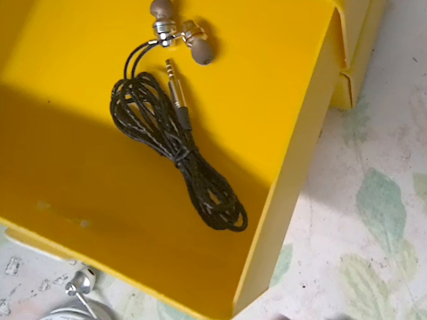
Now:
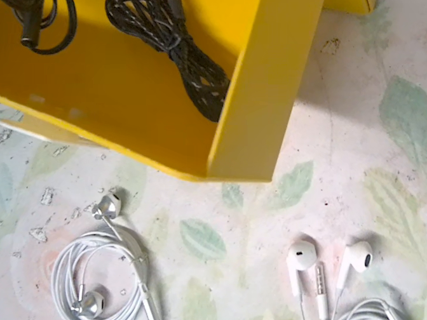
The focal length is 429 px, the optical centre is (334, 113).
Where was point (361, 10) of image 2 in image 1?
[345, 107]
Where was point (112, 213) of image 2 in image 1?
[86, 288]
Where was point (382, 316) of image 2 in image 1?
out of view
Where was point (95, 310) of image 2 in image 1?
out of view
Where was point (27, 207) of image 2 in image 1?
out of view
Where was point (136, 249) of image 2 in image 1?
out of view
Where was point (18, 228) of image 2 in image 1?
out of view
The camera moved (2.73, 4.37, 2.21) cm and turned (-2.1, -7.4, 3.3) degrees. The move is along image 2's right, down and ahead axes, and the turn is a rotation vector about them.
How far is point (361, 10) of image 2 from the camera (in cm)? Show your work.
In image 1: (345, 107)
Lens distortion: small, but non-square pixels can throw off triangulation
Depth ≈ 26.6 cm
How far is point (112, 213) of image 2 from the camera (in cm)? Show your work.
In image 1: (86, 288)
Lens distortion: small, but non-square pixels can throw off triangulation
Depth ≈ 28.3 cm
